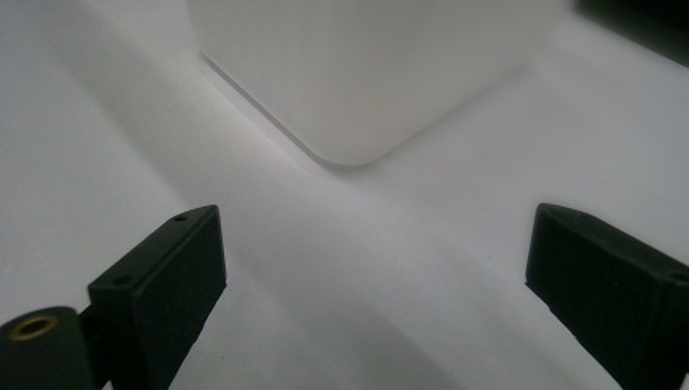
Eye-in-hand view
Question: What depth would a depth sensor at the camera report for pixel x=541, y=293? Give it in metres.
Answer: approximately 0.09 m

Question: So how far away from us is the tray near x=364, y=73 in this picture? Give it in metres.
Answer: approximately 0.12 m

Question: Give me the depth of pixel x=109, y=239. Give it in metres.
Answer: approximately 0.13 m

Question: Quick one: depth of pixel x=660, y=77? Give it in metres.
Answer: approximately 0.32 m

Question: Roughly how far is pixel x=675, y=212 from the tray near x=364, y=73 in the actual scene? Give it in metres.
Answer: approximately 0.21 m

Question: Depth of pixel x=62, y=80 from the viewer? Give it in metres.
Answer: approximately 0.17 m

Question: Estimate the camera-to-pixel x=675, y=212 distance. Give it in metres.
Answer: approximately 0.20 m

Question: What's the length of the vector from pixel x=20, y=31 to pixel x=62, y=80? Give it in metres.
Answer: approximately 0.05 m

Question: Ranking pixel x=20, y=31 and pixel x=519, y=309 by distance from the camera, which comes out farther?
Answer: pixel x=20, y=31

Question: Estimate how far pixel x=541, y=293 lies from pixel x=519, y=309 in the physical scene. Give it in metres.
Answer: approximately 0.06 m

